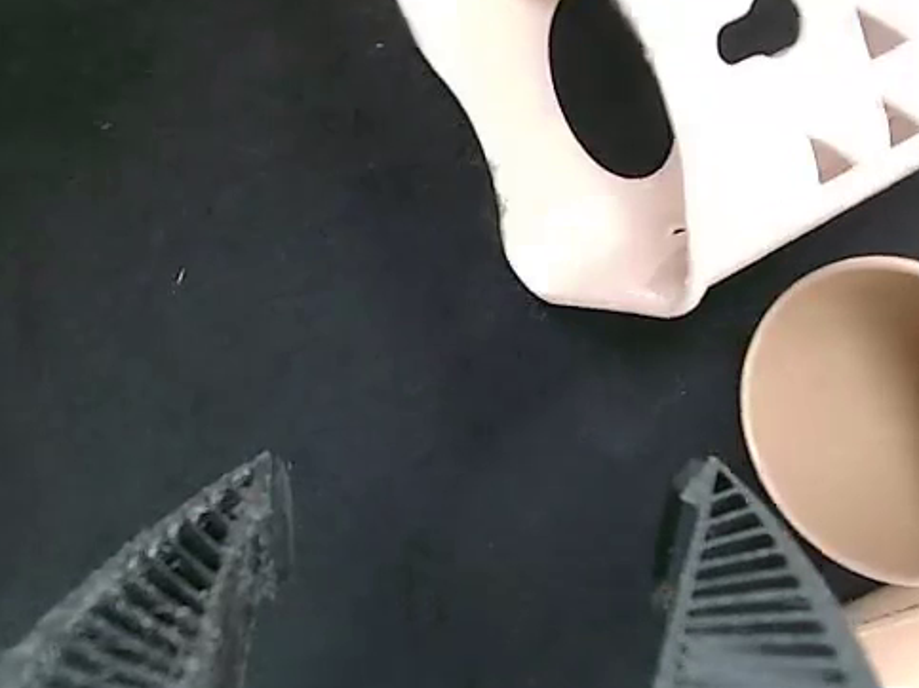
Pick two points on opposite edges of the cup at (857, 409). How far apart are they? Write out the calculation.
Physical span ~ 7.5 cm
Opposite edges: (857, 259), (857, 571)
Span in pixels = 571 - 259 = 312 px
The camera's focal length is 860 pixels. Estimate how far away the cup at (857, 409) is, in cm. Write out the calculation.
Distance from the camera = focal length * physical span / span in pixels = 860 * 7.5 / 312 = 20.7 cm
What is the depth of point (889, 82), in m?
0.147
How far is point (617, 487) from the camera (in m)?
0.227
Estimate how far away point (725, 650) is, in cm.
9.0
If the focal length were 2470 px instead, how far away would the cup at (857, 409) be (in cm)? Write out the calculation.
Distance from the camera = focal length * physical span / span in pixels = 2470 * 7.5 / 312 = 59.4 cm
